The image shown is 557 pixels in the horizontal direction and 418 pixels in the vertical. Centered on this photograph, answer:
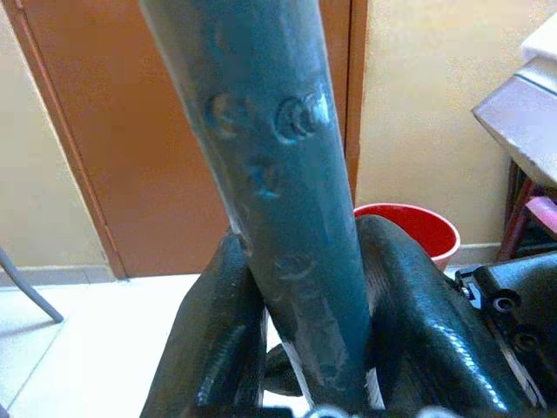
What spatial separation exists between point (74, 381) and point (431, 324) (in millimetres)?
1123

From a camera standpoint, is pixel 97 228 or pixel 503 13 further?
pixel 97 228

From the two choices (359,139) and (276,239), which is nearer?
(276,239)

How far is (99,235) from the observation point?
1.140 meters

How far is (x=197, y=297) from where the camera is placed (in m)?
0.065

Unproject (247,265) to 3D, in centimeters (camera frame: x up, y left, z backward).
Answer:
(-1.1, 0.7, -7.0)

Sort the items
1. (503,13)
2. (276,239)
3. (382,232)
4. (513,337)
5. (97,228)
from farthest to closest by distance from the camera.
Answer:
(97,228) → (503,13) → (513,337) → (382,232) → (276,239)

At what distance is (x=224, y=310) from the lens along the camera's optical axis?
0.061 metres

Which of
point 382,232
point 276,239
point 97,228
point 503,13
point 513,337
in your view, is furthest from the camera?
point 97,228

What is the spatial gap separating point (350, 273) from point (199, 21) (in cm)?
4.5

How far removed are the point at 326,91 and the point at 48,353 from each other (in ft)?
4.039

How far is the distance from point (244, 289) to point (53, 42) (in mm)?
1059

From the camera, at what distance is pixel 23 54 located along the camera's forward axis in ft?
2.856

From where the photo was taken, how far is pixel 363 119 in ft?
3.195

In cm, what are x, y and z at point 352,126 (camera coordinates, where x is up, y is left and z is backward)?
(23.3, -19.9, -98.0)

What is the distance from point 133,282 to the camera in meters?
1.223

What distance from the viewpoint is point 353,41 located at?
2.852 feet

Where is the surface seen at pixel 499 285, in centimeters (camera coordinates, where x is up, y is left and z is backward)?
(-2.4, -7.0, -11.2)

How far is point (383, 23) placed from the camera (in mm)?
855

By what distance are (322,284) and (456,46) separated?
1.019 meters

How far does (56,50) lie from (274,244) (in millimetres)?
1066

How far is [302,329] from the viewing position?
0.067 m

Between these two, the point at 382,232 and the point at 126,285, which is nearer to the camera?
the point at 382,232
